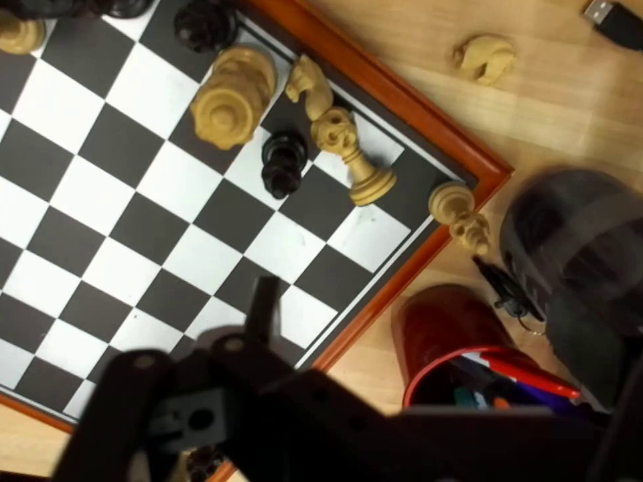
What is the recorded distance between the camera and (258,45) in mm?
270

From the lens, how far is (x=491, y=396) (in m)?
0.304

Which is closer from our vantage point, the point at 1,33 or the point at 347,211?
the point at 1,33

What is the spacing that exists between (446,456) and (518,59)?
0.912 feet

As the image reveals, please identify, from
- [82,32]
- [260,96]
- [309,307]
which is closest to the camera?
[260,96]

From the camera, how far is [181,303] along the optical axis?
34.4cm

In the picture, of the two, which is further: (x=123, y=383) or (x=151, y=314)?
(x=151, y=314)

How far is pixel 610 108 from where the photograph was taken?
1.007 feet

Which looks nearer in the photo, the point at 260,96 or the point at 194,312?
the point at 260,96

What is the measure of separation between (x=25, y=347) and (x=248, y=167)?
0.711ft

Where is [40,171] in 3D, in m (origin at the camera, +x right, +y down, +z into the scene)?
(-0.171, -0.042, 0.302)

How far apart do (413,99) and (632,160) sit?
157 mm

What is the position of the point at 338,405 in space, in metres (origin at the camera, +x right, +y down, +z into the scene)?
(0.003, 0.029, 0.087)

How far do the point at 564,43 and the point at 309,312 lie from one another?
0.768 ft

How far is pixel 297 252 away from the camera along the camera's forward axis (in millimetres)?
327

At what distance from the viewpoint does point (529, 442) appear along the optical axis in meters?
0.087

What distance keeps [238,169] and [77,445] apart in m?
0.232

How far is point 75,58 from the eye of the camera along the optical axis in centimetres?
27.3

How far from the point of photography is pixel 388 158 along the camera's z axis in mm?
299

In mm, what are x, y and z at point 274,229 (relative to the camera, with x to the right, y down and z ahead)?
(-30, -7, 320)

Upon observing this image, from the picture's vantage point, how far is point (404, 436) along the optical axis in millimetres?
77

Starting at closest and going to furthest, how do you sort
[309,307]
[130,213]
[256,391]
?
[256,391] < [130,213] < [309,307]

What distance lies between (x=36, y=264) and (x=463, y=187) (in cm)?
28.2
